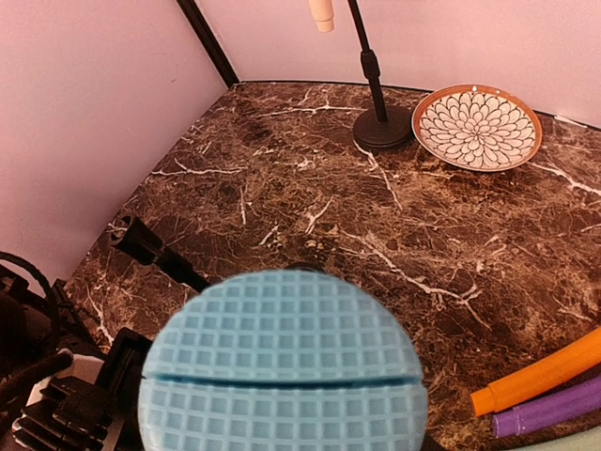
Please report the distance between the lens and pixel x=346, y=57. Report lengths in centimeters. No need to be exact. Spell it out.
Sixty-one centimetres
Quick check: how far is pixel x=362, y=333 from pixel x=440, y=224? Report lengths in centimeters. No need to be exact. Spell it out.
Thirty-six centimetres
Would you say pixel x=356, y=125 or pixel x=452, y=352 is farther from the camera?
Pixel x=356, y=125
